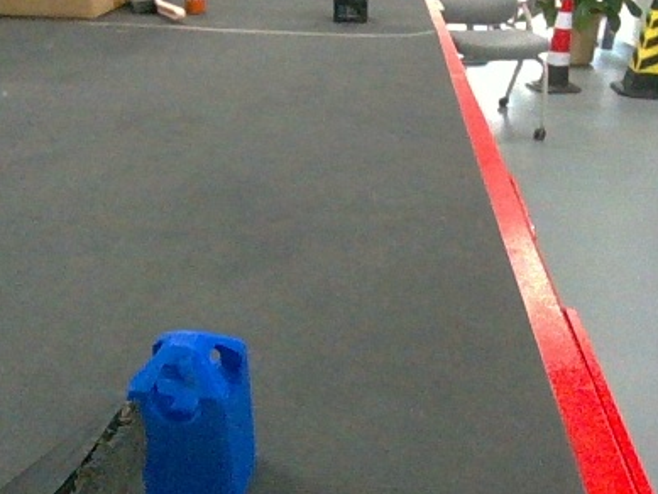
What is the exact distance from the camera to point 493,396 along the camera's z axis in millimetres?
422

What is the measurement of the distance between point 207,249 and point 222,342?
0.280 metres

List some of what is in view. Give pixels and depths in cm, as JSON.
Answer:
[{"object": "red strip", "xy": [555, 339], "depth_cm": 48.3}]

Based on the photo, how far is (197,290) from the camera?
21.20 inches

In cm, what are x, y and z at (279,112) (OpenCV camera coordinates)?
(-6.7, -18.6, 94.9)

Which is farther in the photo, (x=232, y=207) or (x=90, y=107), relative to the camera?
(x=90, y=107)

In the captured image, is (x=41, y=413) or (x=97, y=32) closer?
(x=41, y=413)

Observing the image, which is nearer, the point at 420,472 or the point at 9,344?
the point at 420,472

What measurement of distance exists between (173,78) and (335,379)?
771mm

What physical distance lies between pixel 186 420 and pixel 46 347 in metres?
0.209

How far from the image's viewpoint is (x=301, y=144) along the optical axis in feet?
2.752

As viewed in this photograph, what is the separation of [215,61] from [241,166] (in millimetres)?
473

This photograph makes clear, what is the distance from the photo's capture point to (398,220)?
2.149 feet

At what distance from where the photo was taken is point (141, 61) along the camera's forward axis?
1168 millimetres

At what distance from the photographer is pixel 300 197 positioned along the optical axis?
70.4 centimetres

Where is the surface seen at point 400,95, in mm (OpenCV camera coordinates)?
(108, -227, 1020)

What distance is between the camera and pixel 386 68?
1154 millimetres

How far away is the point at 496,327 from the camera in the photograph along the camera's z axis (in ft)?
1.609
